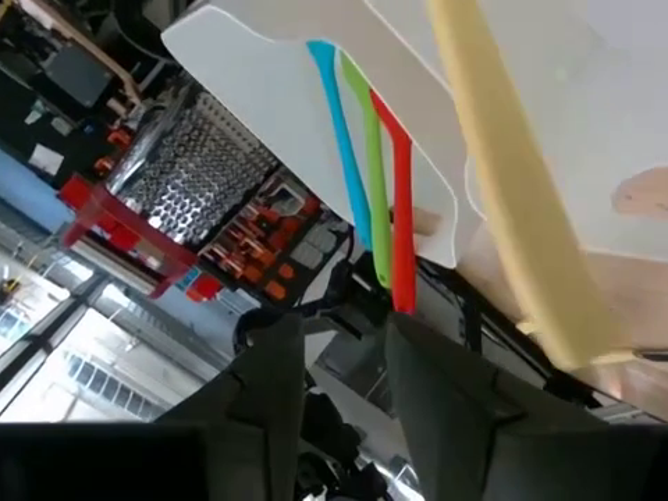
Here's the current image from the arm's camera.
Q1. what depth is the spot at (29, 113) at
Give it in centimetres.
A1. Close to 385.5 centimetres.

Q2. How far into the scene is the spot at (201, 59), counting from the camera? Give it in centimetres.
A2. Its depth is about 26.5 centimetres.

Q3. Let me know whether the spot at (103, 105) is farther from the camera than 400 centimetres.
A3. nope

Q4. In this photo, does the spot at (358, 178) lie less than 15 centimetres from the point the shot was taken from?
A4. nope

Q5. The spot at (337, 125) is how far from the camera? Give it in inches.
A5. It's about 11.8 inches away.

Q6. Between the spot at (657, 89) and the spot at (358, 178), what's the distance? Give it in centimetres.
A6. Straight line: 17.3 centimetres.

